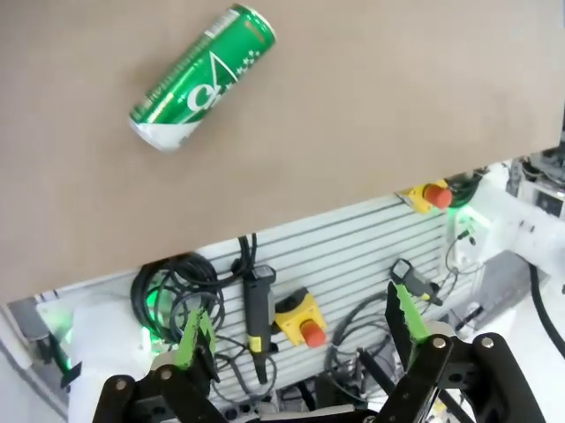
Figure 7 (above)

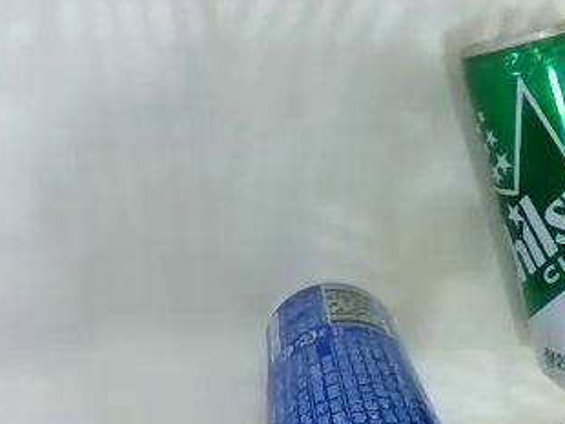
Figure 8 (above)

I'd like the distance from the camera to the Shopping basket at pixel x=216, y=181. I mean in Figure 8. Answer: 0.247 metres
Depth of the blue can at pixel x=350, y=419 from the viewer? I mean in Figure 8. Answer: 0.157 metres
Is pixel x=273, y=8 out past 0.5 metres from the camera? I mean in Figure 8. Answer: no
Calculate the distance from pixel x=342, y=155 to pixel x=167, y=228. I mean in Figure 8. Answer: 0.071 metres
